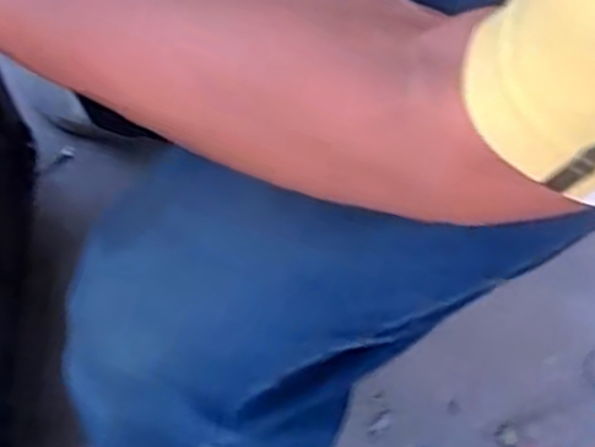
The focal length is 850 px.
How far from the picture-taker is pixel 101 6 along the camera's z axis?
310mm

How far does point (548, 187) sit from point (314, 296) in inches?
4.69

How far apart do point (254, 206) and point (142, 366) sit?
0.08 meters

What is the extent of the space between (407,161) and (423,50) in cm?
3.9

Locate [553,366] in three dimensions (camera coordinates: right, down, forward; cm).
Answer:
(26.4, 14.7, 86.7)

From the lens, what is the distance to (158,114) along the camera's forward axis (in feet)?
1.01

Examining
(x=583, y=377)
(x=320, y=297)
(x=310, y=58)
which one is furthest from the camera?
(x=583, y=377)

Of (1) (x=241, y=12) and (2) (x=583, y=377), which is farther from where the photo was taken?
(2) (x=583, y=377)

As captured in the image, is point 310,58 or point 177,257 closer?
point 310,58

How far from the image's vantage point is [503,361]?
2.853ft

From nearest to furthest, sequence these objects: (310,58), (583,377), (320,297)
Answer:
1. (310,58)
2. (320,297)
3. (583,377)

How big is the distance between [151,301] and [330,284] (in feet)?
0.25

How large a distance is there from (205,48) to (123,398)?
0.514 ft

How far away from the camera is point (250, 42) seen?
0.31m

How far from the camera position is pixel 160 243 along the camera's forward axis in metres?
0.36

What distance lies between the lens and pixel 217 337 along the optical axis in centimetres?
35.8

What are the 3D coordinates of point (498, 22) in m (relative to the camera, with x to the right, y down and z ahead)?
(0.062, -0.062, 0.266)

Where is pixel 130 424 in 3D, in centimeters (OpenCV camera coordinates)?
(-7.6, 9.1, 38.1)

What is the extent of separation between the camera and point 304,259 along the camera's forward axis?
351mm

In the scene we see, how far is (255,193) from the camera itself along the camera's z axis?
0.36 metres

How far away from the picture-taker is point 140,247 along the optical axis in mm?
366

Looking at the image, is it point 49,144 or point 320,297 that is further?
point 49,144

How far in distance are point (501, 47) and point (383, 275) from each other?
0.13 m
